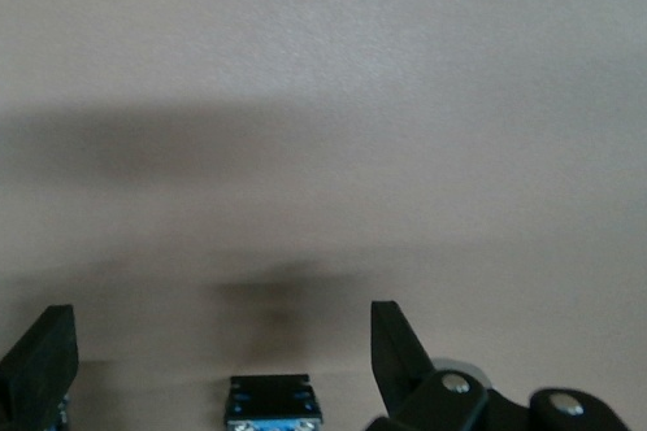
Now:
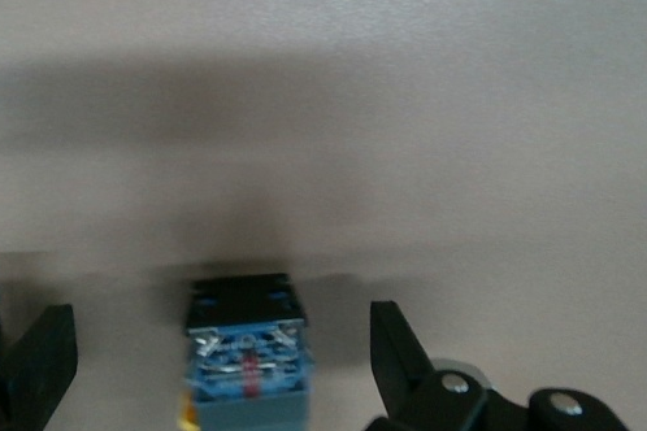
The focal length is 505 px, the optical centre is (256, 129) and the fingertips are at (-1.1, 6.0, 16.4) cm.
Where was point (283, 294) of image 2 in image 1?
[305, 394]
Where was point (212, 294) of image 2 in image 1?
[247, 389]
